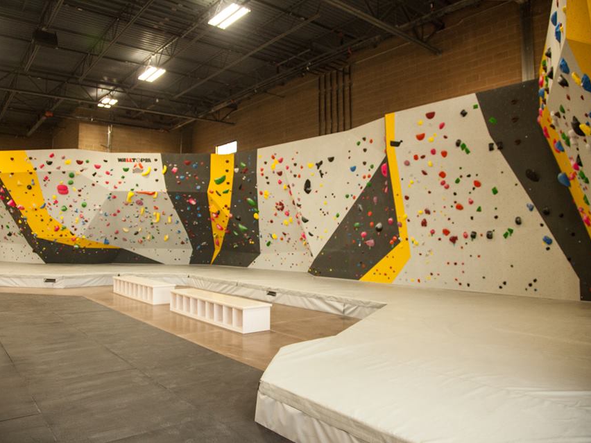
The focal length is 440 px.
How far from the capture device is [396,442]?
1570mm

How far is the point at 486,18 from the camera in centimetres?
724

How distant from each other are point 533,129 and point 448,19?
4140 mm

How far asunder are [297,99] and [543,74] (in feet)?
26.0

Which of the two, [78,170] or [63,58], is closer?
[78,170]

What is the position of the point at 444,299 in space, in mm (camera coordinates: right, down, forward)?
(1501, 788, 4504)

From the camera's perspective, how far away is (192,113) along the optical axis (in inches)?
535

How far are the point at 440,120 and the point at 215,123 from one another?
1008 cm

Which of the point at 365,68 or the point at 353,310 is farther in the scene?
the point at 365,68

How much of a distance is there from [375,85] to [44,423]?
833 cm

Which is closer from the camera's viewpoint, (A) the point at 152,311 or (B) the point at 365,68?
(A) the point at 152,311

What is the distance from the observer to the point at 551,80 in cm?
311

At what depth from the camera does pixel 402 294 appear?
16.0 feet

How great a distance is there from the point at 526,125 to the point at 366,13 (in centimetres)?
369

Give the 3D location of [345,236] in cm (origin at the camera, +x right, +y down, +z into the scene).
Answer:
(74, 23, 662)

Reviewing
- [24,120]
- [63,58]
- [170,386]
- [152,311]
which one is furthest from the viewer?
[24,120]

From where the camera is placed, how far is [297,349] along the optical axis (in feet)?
8.60

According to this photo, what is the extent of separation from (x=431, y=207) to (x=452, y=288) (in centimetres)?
100

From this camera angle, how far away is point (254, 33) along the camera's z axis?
882 cm

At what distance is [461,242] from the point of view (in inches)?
204

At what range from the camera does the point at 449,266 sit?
5336 mm

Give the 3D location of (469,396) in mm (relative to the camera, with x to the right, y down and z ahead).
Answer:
(737, 742, 1897)

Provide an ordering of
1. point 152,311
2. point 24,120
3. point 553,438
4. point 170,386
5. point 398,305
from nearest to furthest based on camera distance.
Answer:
point 553,438
point 170,386
point 398,305
point 152,311
point 24,120
